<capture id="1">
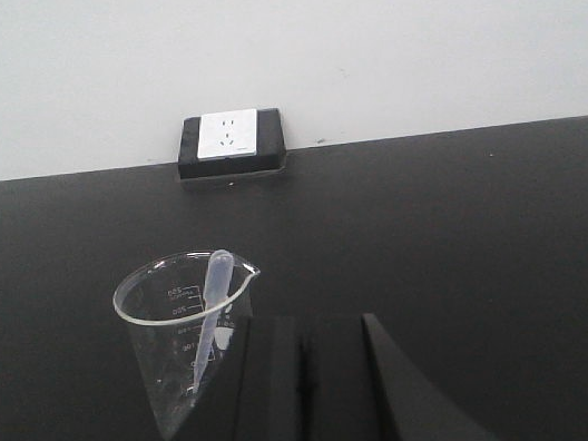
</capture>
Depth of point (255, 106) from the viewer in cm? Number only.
81.1
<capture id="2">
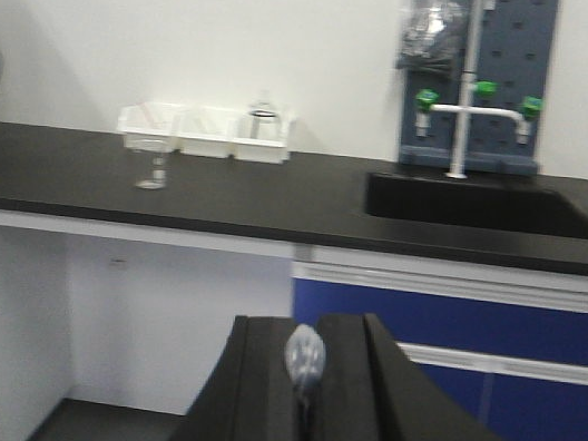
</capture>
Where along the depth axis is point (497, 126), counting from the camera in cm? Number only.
158.8
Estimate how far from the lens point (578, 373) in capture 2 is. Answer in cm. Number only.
102.2
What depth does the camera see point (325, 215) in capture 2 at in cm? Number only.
112.3
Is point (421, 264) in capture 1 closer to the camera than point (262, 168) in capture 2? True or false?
True
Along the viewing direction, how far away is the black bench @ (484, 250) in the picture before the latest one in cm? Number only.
47.6
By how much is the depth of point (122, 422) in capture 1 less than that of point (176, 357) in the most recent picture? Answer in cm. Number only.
123.1
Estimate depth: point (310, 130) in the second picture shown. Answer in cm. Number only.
170.7
